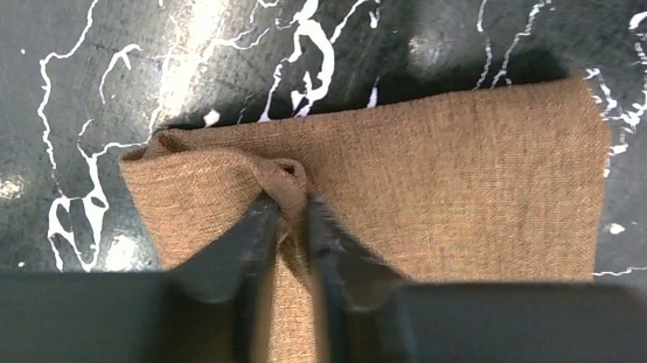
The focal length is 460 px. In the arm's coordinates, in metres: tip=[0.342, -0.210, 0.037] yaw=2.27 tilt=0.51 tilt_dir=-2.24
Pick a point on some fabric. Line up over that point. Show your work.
Fabric: at (464, 186)
Where the gripper would land: (292, 205)
Error right in the picture ≈ 0.055 m
Error up in the picture ≈ 0.007 m
Picture right, in the arm's axes = (cos(yaw), sin(yaw)) = (cos(2.27), sin(2.27)) = (-0.644, 0.765)
Picture up, in the arm's axes = (-sin(yaw), cos(yaw)) = (-0.765, -0.644)
Move = error right * picture right + error up * picture up = 0.055 * (-0.644, 0.765) + 0.007 * (-0.765, -0.644) = (-0.041, 0.038) m
New position = tip + move = (0.342, -0.210) + (-0.041, 0.038) = (0.301, -0.172) m
Distance to move = sqrt((-0.041)^2 + 0.038^2) = 0.056 m
Lined up before moving (within 0.02 m)? 0.056 >= 0.02, so no
